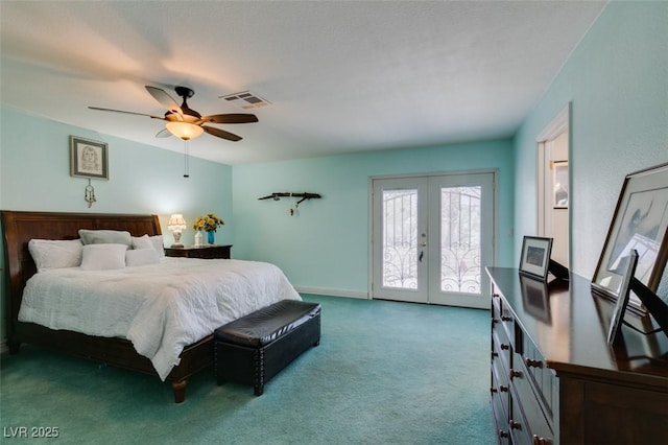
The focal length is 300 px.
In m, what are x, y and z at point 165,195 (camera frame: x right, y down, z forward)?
(-2.60, -0.41, 4.66)

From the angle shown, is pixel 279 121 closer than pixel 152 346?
No

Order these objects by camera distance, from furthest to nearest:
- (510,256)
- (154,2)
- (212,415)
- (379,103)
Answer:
(510,256) > (379,103) > (212,415) > (154,2)

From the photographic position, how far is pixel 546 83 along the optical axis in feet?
7.99

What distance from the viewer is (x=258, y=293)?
9.91ft

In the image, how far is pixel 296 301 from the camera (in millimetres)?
3297

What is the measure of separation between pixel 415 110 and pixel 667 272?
8.05 ft

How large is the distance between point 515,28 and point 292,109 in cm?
197

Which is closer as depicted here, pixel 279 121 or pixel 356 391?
pixel 356 391

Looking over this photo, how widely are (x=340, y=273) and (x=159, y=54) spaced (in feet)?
13.0

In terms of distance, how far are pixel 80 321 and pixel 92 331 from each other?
0.17 m

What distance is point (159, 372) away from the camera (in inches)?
83.4

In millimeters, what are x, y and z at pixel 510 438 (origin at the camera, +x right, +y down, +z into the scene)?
(790, 962, 1348)

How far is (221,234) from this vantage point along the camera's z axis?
583 cm

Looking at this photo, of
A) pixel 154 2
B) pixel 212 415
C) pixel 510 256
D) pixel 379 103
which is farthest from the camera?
pixel 510 256

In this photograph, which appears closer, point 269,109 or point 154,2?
point 154,2

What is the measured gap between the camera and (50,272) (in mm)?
2904

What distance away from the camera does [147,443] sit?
5.89ft

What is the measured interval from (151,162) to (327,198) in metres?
2.75

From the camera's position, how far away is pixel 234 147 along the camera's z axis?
4.62 meters

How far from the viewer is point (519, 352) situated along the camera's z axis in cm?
121

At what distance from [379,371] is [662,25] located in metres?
2.69

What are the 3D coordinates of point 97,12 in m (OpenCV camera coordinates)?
(-1.27, -1.13, 1.62)
